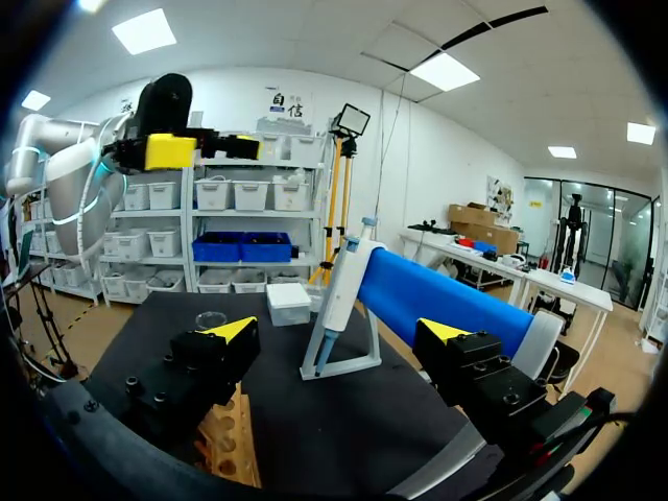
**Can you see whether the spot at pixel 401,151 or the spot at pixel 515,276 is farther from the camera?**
the spot at pixel 401,151

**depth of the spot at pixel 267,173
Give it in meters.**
about 2.00 metres

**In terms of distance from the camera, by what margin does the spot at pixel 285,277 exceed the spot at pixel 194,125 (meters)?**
about 0.91 metres

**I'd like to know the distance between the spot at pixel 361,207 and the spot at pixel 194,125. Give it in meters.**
about 1.98 metres

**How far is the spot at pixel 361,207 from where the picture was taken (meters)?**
about 2.55 metres

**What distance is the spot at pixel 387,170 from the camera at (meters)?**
about 2.59 metres

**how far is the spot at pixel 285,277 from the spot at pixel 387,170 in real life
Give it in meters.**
about 1.75 metres

